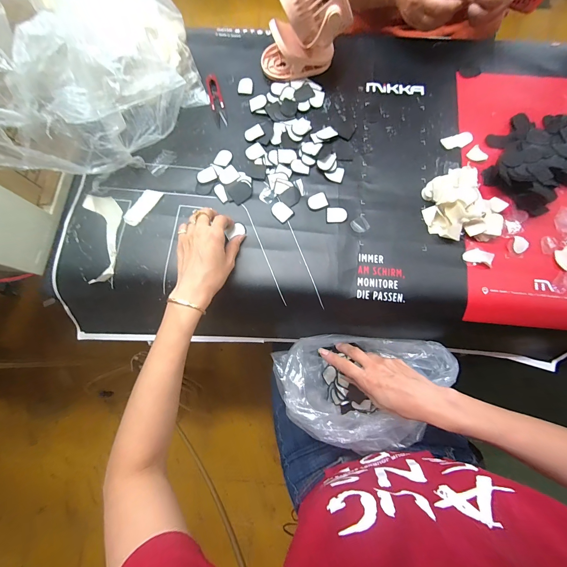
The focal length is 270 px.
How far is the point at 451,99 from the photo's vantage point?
47.8 cm

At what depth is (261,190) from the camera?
1.440ft

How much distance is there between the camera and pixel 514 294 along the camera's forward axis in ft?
1.302

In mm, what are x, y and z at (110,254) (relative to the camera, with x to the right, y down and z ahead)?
(-262, -45, 413)

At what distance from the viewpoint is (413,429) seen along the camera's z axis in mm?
420

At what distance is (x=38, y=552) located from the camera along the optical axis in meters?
0.937

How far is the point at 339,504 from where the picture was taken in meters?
0.256

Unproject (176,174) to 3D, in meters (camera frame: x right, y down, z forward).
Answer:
(-0.177, -0.180, 0.449)

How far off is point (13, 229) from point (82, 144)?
15.5 cm

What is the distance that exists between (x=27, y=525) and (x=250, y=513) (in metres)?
0.785

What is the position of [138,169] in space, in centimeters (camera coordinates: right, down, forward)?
(-23.6, -18.5, 44.5)

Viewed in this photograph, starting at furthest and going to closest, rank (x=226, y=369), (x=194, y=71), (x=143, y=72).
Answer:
(x=226, y=369)
(x=194, y=71)
(x=143, y=72)

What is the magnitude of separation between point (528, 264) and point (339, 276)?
0.283 m

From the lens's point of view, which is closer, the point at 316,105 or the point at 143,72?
the point at 143,72

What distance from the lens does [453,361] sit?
433mm

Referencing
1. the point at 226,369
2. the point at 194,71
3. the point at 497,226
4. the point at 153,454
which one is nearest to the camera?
the point at 153,454

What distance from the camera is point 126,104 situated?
34.1cm

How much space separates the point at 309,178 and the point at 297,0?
232mm

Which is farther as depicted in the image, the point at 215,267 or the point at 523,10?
the point at 523,10

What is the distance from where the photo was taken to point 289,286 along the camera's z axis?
0.407 m

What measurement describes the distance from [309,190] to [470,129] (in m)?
0.299

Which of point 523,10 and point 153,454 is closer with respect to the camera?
point 153,454

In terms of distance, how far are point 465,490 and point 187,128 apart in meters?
0.601
